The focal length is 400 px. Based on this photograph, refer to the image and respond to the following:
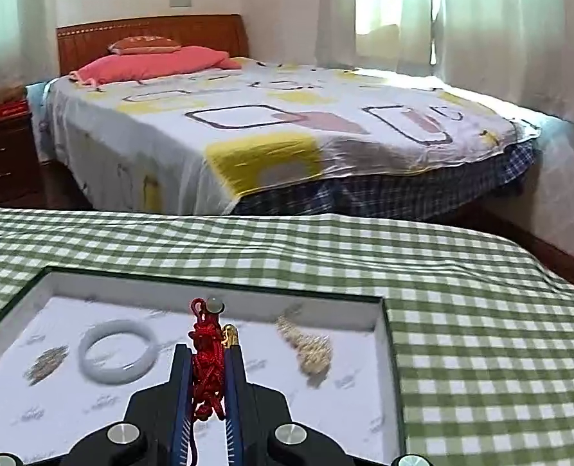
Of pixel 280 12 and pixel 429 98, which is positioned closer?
pixel 429 98

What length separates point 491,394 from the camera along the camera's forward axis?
280mm

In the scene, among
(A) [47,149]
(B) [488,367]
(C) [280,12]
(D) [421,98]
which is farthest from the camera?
(C) [280,12]

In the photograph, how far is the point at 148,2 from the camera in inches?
89.60

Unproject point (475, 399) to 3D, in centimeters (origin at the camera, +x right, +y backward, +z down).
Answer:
(16.0, -27.7, 12.8)

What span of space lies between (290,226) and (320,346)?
27.2 cm

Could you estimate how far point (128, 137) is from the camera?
0.846m

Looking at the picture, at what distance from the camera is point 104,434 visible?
6.9 cm

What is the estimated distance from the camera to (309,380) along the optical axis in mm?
290

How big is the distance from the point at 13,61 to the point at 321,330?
7.969 feet

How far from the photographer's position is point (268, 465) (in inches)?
2.81

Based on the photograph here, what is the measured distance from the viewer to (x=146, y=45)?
203.2 cm

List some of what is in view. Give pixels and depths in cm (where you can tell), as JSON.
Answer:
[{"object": "green checked tablecloth", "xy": [529, 360], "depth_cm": 31.5}, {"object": "tray", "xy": [387, 378], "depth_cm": 26.8}, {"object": "red knotted cord charm", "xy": [206, 360]}, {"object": "small brooch", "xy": [44, 362], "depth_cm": 27.4}, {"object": "white jade bangle", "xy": [117, 353]}]

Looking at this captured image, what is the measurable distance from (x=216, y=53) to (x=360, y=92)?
4.025ft

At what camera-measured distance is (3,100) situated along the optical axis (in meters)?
1.691

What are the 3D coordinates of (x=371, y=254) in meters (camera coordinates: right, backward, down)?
(0.110, -0.507, 0.027)

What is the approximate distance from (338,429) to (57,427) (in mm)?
200

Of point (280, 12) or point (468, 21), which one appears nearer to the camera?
point (468, 21)
